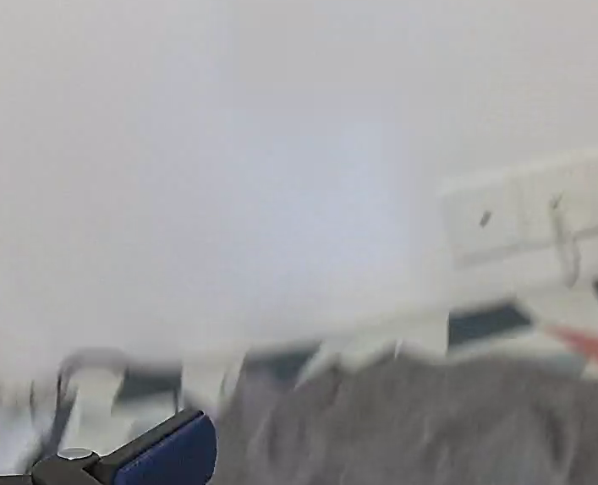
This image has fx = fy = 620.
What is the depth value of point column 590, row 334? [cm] Approx. 62.5 cm.
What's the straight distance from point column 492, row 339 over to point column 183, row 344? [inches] Approx. 16.6 in.
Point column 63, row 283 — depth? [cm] Approx. 86.0 cm.
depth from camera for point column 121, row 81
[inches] Approx. 28.5 in.
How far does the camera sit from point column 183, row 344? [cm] Approx. 86.4 cm.
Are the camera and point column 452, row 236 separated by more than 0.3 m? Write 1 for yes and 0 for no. 1
